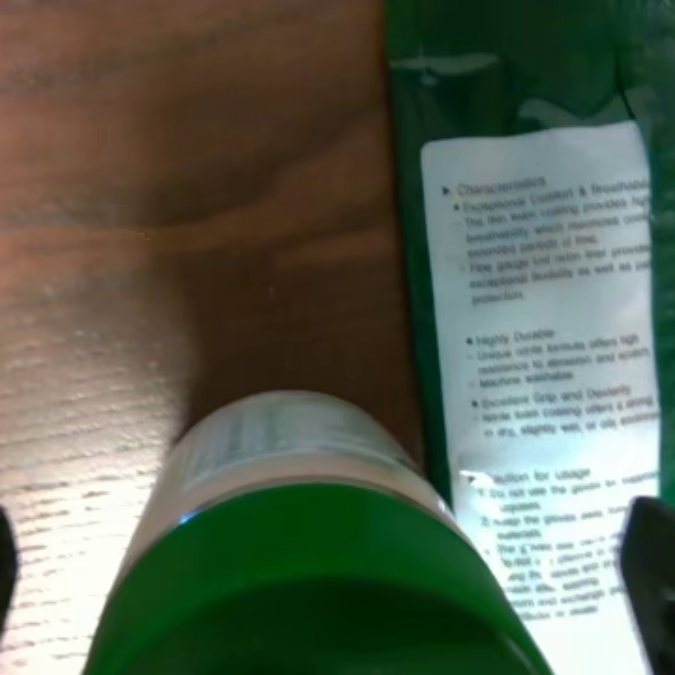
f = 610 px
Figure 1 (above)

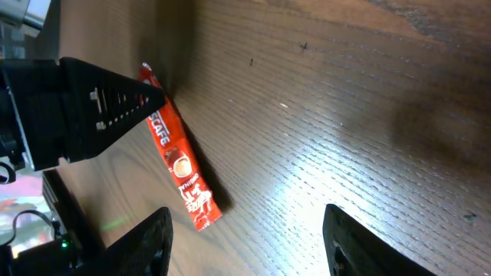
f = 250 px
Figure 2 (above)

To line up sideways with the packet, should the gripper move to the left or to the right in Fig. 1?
Right
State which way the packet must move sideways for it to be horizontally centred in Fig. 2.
Right
